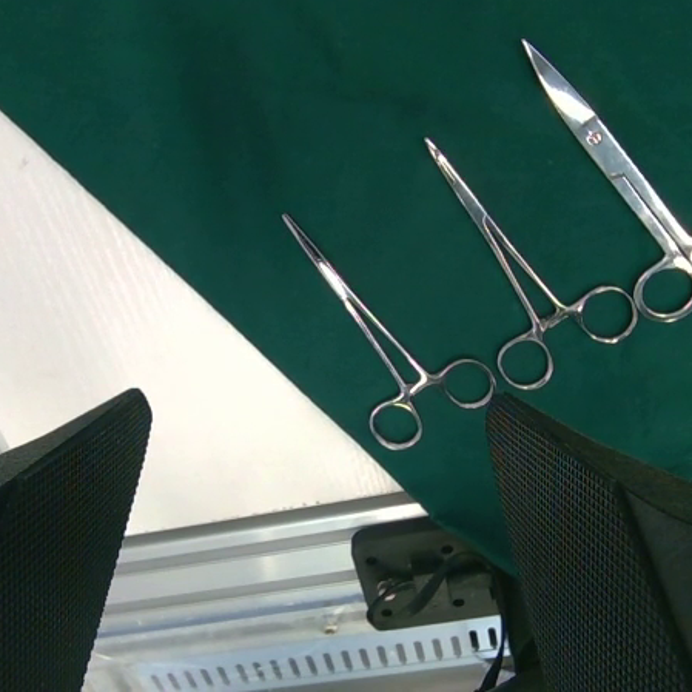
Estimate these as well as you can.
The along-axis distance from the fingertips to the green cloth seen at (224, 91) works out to 0.137 m.
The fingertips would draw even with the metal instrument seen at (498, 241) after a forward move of 0.109 m.
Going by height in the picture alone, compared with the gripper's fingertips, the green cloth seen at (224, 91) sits higher.
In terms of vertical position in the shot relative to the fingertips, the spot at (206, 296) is further up.
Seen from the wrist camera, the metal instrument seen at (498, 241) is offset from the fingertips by 0.074 m right.
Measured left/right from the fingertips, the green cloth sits 0.037 m left.
